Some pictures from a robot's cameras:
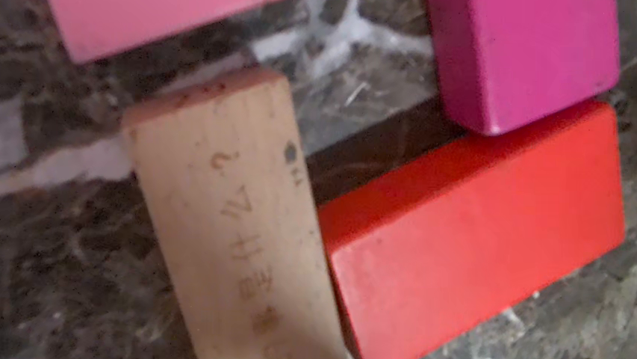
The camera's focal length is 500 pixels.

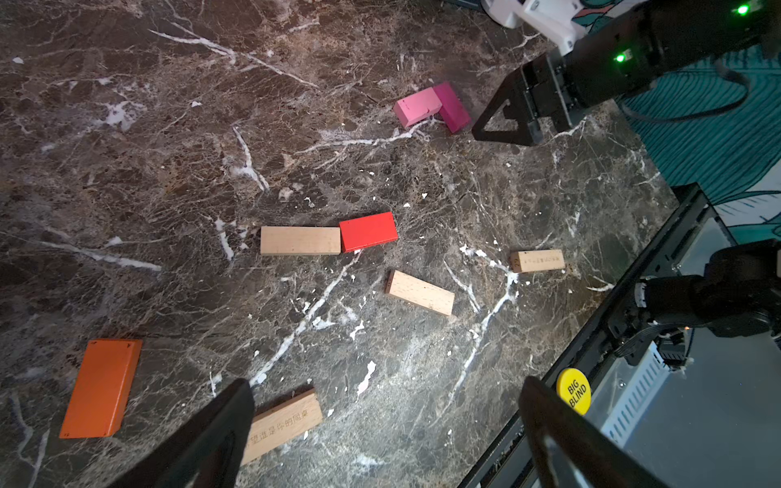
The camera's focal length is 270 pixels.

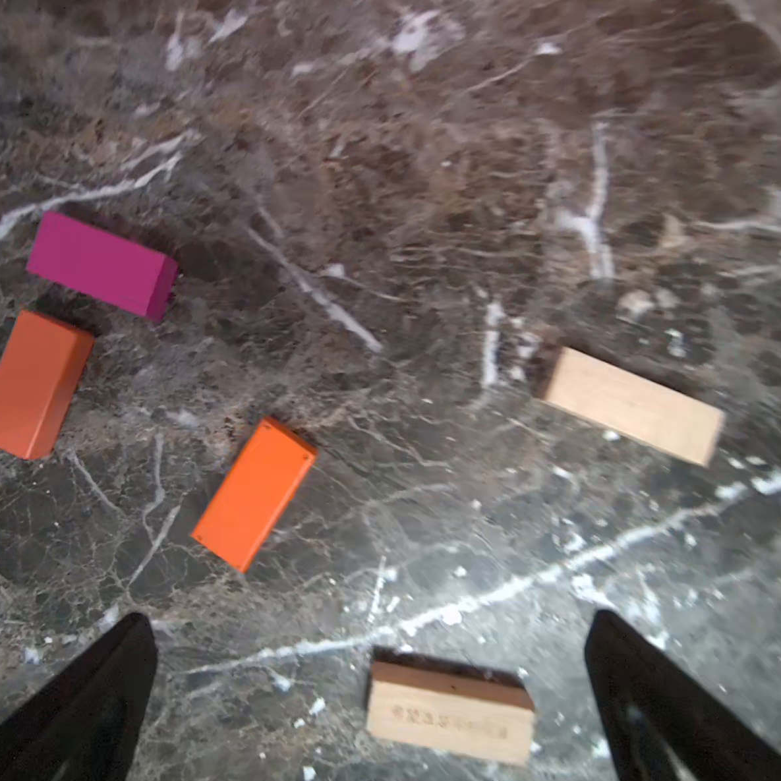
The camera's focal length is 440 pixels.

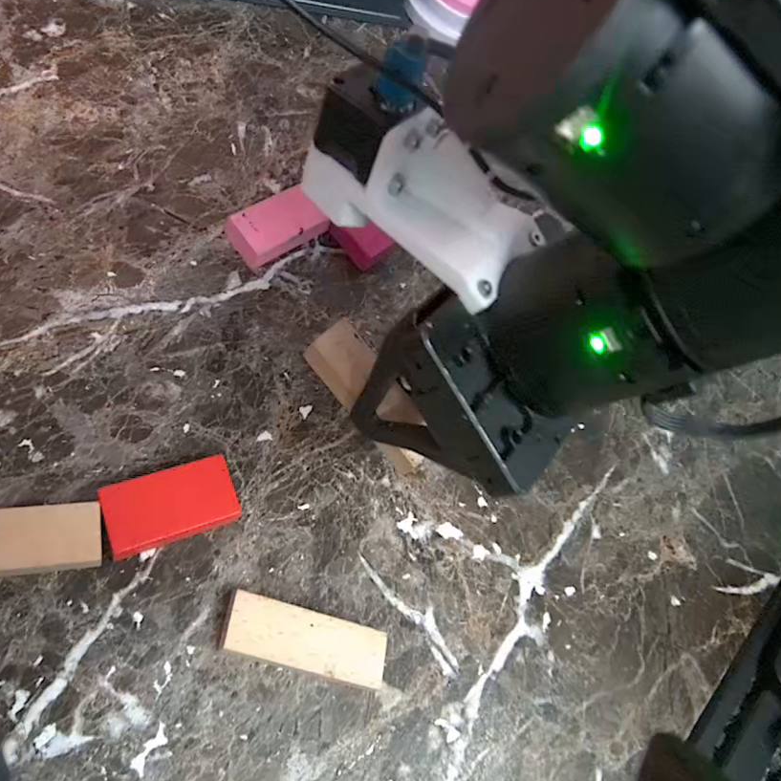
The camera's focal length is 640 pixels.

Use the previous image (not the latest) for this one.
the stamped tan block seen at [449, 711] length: 7.4 cm
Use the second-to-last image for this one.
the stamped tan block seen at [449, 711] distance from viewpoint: 19.9 cm
